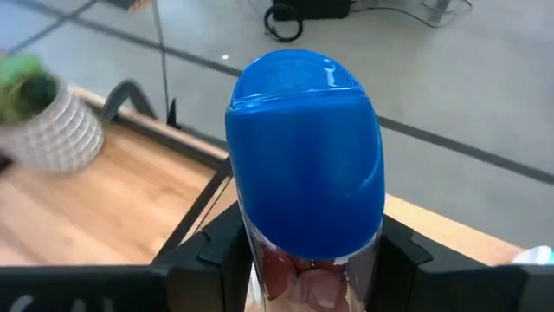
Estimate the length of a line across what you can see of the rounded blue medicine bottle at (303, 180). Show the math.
True size ~ 3.8 cm
Edges: (237, 185), (383, 176)
Apparent size = sqrt((383 - 237)**2 + (185 - 176)**2) = 146 px
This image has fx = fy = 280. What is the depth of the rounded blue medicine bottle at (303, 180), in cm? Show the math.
Depth = focal length * true size / apparent size = 280 * 3.8 / 146 = 7.3 cm
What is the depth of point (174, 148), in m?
0.505
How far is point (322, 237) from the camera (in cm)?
7.0
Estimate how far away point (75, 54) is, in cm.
214.8
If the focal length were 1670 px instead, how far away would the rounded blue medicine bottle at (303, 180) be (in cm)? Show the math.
Depth = focal length * true size / apparent size = 1670 * 3.8 / 146 = 43.5 cm
